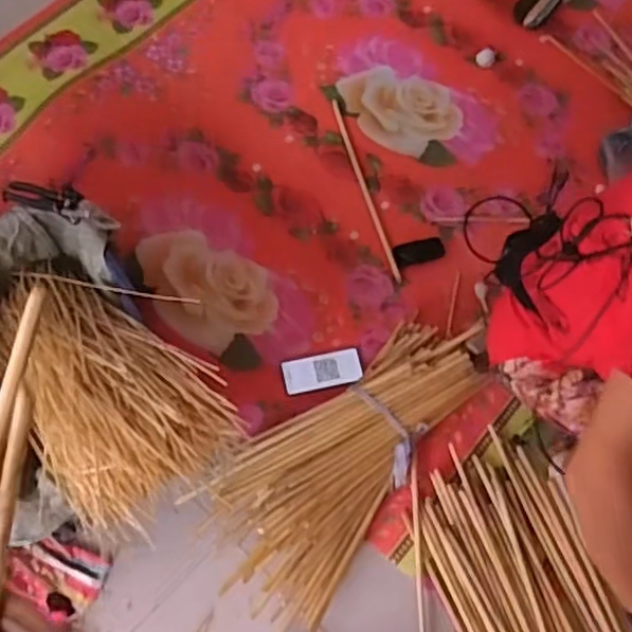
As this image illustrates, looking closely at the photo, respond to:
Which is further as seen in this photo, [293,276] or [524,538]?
[293,276]

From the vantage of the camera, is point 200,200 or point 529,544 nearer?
point 529,544

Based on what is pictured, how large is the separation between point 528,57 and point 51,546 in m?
1.534

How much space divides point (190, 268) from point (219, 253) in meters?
0.077

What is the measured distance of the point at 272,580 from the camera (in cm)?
120.1

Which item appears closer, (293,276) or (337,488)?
(337,488)

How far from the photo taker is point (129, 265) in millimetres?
1483

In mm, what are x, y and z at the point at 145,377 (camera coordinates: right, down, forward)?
(-253, 91, 1063)

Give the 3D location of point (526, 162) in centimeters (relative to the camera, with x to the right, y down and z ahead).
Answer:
(48.6, -35.4, 164.6)

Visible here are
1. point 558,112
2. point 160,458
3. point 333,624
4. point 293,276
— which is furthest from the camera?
point 558,112

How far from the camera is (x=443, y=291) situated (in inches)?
58.69

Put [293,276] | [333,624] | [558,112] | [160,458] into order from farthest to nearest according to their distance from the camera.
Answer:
[558,112]
[293,276]
[333,624]
[160,458]

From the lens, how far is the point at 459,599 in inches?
48.52

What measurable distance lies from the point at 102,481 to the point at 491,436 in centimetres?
73.4

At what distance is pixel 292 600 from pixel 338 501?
0.592ft

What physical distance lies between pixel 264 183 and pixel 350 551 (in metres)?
0.828

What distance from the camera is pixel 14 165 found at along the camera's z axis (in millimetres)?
1652

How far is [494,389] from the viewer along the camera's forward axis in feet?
4.450

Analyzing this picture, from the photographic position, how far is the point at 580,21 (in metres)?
1.810

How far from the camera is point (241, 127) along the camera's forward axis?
169.8cm

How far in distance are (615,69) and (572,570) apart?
3.789ft

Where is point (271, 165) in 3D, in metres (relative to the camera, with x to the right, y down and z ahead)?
(-0.102, -0.346, 1.654)

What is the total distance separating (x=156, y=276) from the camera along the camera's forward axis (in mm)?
1470
